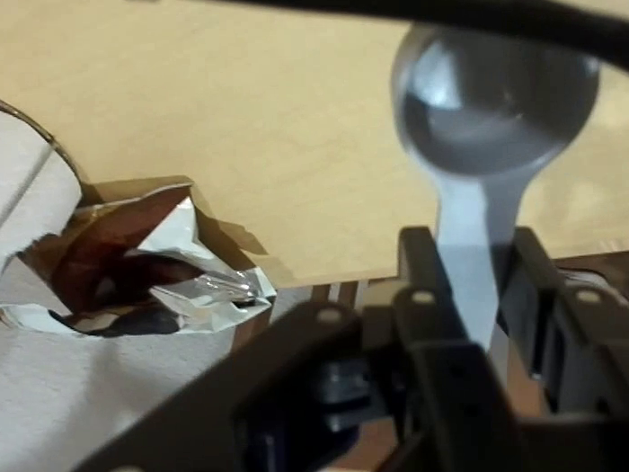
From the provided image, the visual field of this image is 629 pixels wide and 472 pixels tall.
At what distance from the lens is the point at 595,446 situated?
0.298 ft

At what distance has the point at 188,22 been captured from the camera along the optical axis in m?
0.433

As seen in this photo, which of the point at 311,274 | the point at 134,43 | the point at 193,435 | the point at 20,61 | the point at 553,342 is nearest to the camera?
the point at 193,435

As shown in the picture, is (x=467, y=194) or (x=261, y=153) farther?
(x=261, y=153)

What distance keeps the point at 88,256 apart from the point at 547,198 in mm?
421

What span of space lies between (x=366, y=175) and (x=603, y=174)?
17.3 cm

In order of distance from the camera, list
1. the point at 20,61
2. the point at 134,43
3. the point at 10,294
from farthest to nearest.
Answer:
1. the point at 10,294
2. the point at 20,61
3. the point at 134,43

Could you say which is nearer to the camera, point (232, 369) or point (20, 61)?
point (232, 369)

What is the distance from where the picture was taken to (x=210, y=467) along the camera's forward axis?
0.289ft

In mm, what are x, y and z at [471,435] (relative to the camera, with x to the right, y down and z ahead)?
(20, 25, 84)

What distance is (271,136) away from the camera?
1.657 feet

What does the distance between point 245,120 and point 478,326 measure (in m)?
0.354

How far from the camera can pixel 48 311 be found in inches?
24.62

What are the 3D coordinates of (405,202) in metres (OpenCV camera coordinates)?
(0.074, -0.027, 0.526)

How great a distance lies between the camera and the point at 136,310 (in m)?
0.658

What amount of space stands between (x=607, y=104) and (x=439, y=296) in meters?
0.312

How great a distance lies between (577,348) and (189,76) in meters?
0.410

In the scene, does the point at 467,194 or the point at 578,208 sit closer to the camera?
the point at 467,194

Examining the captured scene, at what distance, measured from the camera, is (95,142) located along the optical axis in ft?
1.912

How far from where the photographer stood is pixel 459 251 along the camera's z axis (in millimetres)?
163

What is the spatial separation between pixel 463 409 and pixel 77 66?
0.485m

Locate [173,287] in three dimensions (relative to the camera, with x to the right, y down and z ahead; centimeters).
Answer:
(-13.4, 4.9, 64.3)

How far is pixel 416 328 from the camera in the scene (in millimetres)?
116
